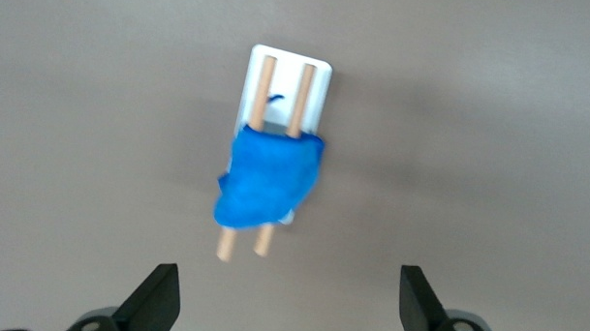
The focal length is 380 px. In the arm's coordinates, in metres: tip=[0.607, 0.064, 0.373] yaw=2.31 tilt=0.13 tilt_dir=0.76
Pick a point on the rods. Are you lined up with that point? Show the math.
Rods: at (303, 99)
Spot straight below the gripper: (303, 148)
Gap right in the image ≈ 0.003 m
Gap up in the image ≈ 0.058 m
Image right, in the arm's axes = (cos(yaw), sin(yaw)) = (cos(2.31), sin(2.31)) = (-0.674, 0.739)
Image up, in the arm's axes = (-sin(yaw), cos(yaw)) = (-0.739, -0.674)
Move = gap right × image right + gap up × image up = 0.003 × (-0.674, 0.739) + 0.058 × (-0.739, -0.674) = (-0.045, -0.037) m
New position = tip + move = (0.607, 0.064) + (-0.045, -0.037) = (0.562, 0.027) m
Distance to move = √((-0.045)² + (-0.037)²) = 0.058 m
Lined up (within 0.02 m)? 0.058 ≥ 0.02, so no
